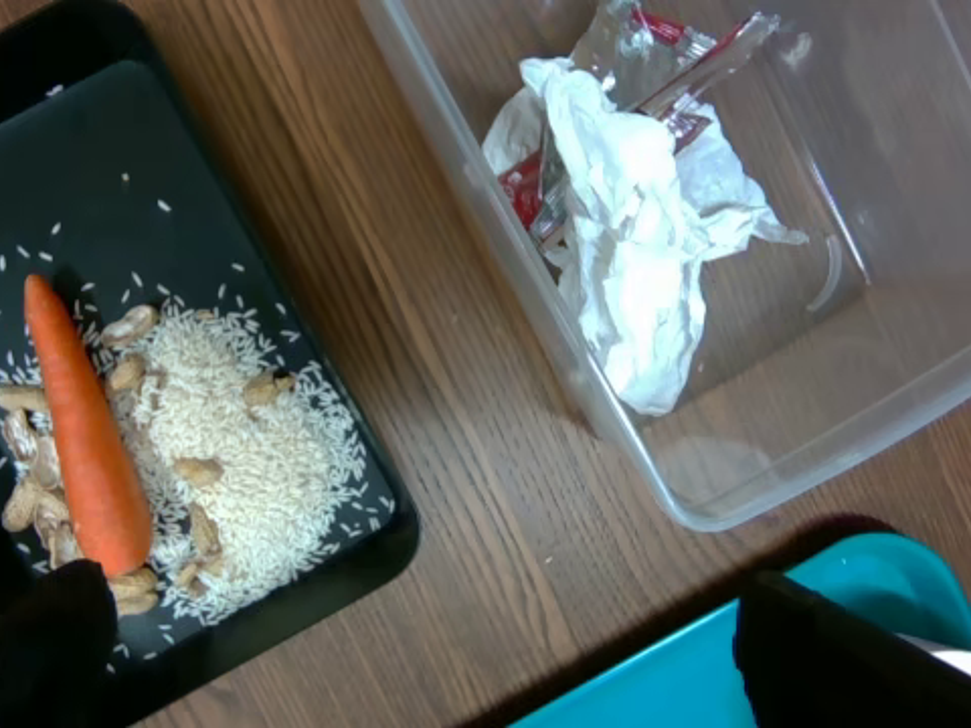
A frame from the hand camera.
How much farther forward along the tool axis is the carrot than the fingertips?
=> 16.0 centimeters.
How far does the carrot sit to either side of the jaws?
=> Best guess: 14.2 centimeters left.
